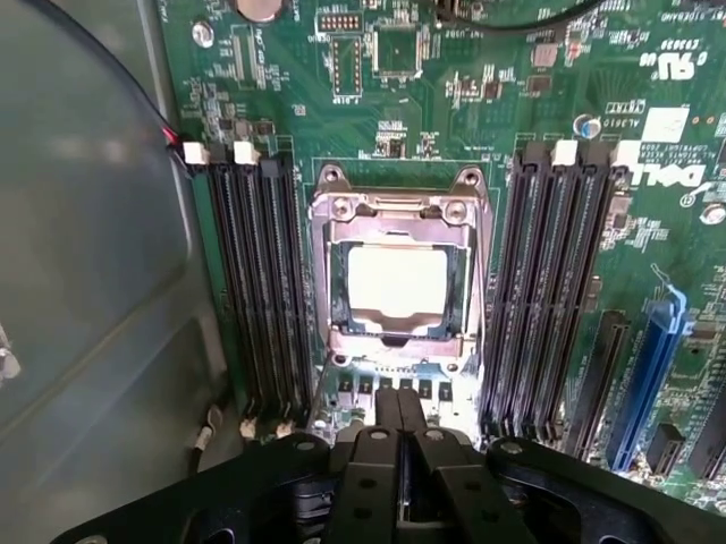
Input: Tell me the distance between the camera and the spot at pixel (568, 340).
A: 98 centimetres
B: 20 centimetres
C: 45 centimetres
Output: B
Input: Can you tell how far the spot at pixel (528, 213) is from the camera?
A: 97 centimetres
B: 18 centimetres
C: 55 centimetres
D: 32 centimetres
Output: B
Input: Check whether the distance from the camera to the spot at pixel (214, 116) is below 9 centimetres.
A: No
B: Yes
Output: A
Input: Which one is closer up, the spot at pixel (376, 358) or the spot at pixel (484, 74)?
A: the spot at pixel (484, 74)
B: the spot at pixel (376, 358)
Output: A
Input: In this picture, how far from the camera is the spot at pixel (452, 53)?
A: 16 centimetres
B: 23 centimetres
Output: A
Input: What's the camera's distance to the spot at pixel (374, 44)?
A: 9 centimetres
B: 16 centimetres
Output: B
Input: how far is the spot at pixel (568, 340) from the spot at pixel (214, 116) in real life
A: 37 centimetres
B: 9 centimetres
C: 75 centimetres
D: 18 centimetres
Output: D
